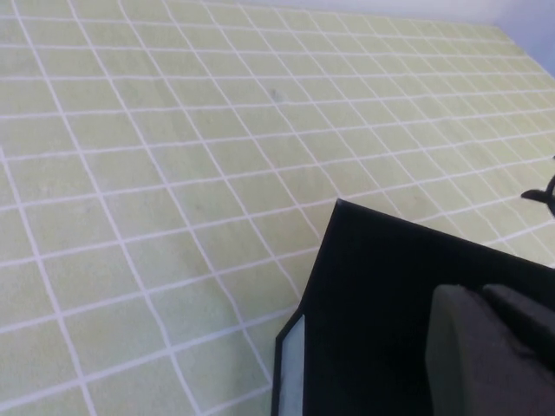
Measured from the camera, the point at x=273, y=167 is 42.8 centimetres away.
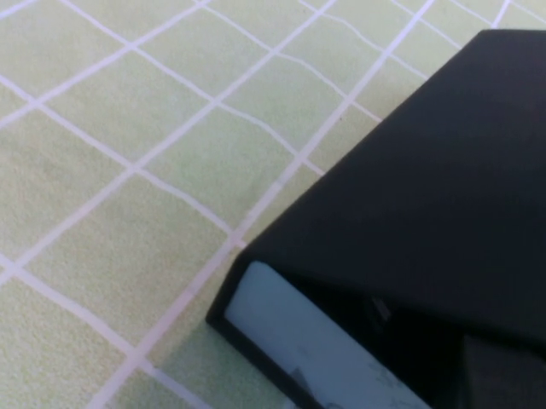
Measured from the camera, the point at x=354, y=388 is 11.8 centimetres away.
